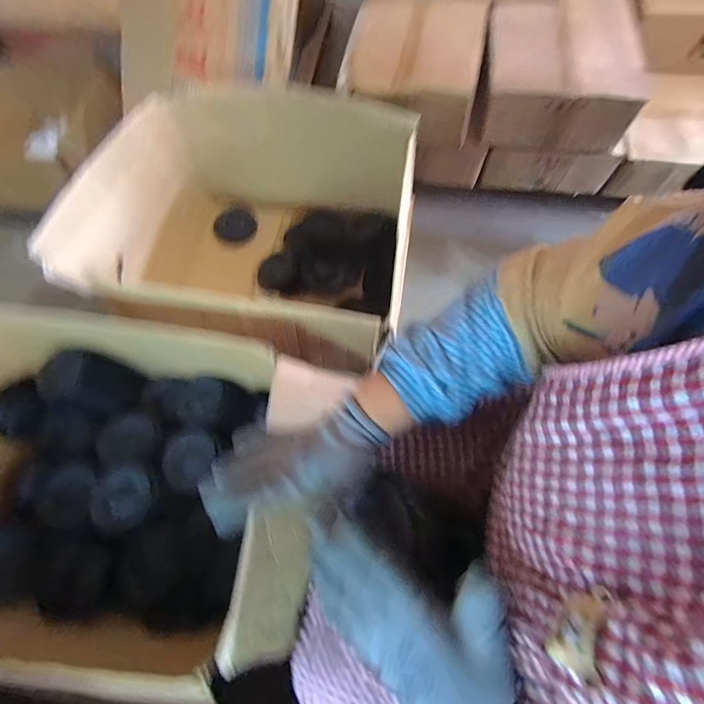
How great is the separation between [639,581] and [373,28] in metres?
1.595

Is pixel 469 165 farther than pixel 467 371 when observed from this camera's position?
Yes

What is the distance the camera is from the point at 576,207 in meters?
1.479

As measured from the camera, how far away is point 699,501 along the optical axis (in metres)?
0.177

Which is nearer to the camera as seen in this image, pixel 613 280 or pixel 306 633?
pixel 613 280

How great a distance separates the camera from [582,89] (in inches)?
56.41

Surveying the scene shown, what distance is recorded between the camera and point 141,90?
0.873 m

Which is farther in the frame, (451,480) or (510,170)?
(510,170)

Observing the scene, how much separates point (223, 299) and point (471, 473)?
0.505 metres

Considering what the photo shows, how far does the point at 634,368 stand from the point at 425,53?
150.7cm

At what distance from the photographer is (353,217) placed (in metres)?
1.008

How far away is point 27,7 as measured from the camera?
1.409m

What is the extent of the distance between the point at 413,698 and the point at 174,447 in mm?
654

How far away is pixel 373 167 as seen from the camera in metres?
0.929

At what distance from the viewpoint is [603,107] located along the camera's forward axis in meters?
1.136

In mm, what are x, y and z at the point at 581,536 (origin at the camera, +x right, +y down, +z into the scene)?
(137, 110, 222)

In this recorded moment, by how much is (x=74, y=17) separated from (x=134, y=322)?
1.648m

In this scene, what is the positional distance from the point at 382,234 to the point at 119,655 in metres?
0.975

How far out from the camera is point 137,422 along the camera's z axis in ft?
2.739

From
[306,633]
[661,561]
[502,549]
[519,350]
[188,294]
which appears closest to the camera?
[661,561]

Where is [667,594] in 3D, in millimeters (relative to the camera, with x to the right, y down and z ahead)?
(153, 118, 180)

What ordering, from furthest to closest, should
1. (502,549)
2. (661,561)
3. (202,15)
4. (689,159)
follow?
1. (689,159)
2. (202,15)
3. (502,549)
4. (661,561)

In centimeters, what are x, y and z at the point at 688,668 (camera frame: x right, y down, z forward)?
(13.3, 12.6, 14.7)
